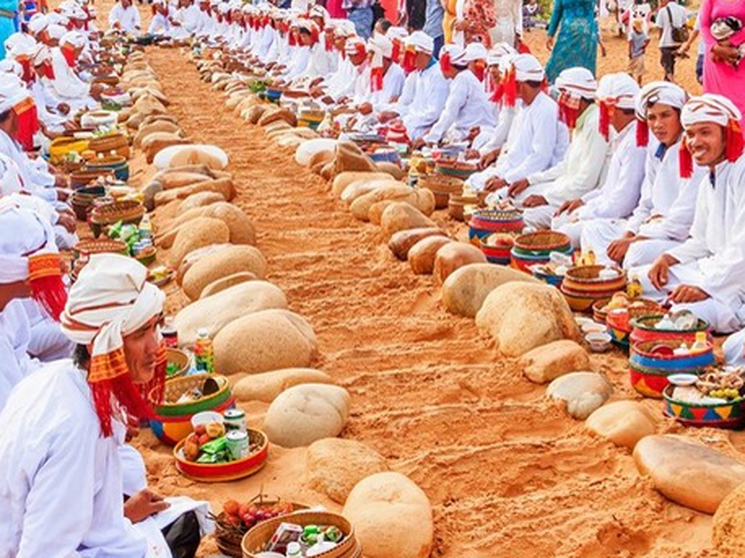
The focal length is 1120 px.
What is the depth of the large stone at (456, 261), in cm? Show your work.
Edge pixels: (433, 275), (482, 252)
True span ≈ 34.6 cm
Span in the image = √((482 − 433)² + (275 − 252)²) = 54 px
Distance = focal length × true span / span in the image = 1120 × 34.6 / 54 = 717.6 cm
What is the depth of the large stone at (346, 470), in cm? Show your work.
Edge pixels: (305, 467), (388, 467)
True span ≈ 34.2 cm
Span in the image = 388 − 305 = 83 px
Distance = focal length × true span / span in the image = 1120 × 34.2 / 83 = 461.5 cm
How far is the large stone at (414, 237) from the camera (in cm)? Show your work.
Edge pixels: (392, 256), (439, 228)
True span ≈ 38.5 cm
Span in the image = √((439 − 392)² + (256 − 228)²) = 55 px
Distance = focal length × true span / span in the image = 1120 × 38.5 / 55 = 784.0 cm
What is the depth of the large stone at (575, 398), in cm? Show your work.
Edge pixels: (564, 409), (604, 376)
True span ≈ 24.7 cm
Span in the image = √((604 − 564)² + (409 − 376)²) = 52 px
Distance = focal length × true span / span in the image = 1120 × 24.7 / 52 = 532.0 cm
